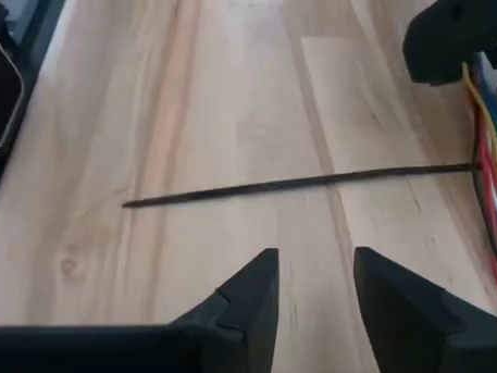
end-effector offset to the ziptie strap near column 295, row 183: left 1 cm; up 1 cm; forward 6 cm
